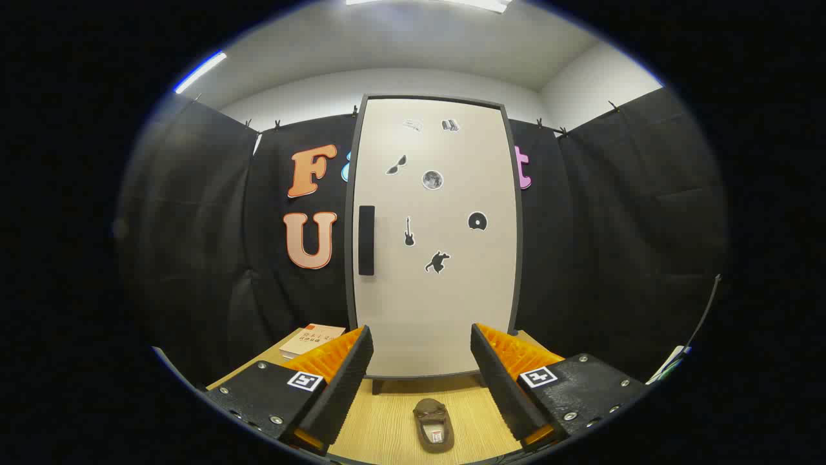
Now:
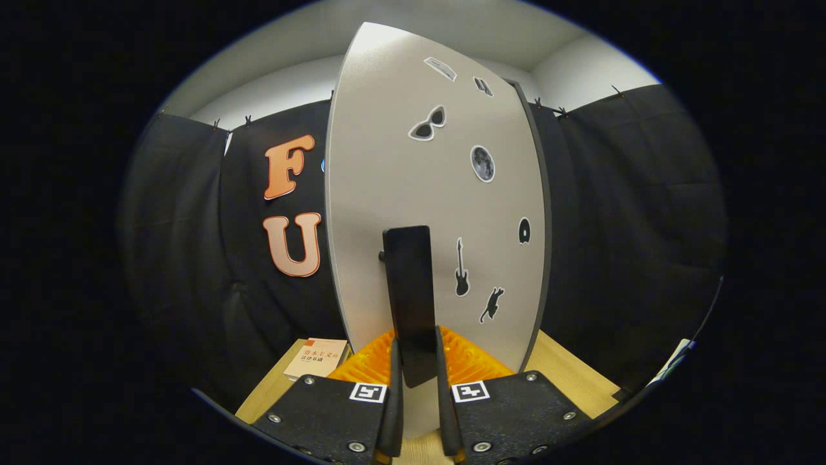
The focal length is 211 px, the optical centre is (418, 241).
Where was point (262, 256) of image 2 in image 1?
[278, 247]
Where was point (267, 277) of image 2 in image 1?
[279, 267]
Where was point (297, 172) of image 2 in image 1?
[319, 176]
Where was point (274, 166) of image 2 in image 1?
[299, 169]
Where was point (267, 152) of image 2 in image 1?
[293, 156]
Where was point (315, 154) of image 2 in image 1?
[336, 162]
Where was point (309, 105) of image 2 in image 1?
[335, 117]
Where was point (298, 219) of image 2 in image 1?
[316, 217]
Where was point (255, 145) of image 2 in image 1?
[283, 148]
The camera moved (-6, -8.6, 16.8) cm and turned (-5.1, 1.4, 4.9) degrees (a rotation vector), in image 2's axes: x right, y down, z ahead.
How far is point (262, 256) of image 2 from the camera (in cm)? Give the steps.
In image 1: (278, 247)
Lens distortion: too large to triangulate
Depth by eye ~ 74.1 cm
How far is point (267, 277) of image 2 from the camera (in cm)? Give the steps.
In image 1: (279, 267)
Lens distortion: too large to triangulate
Depth by eye ~ 75.0 cm
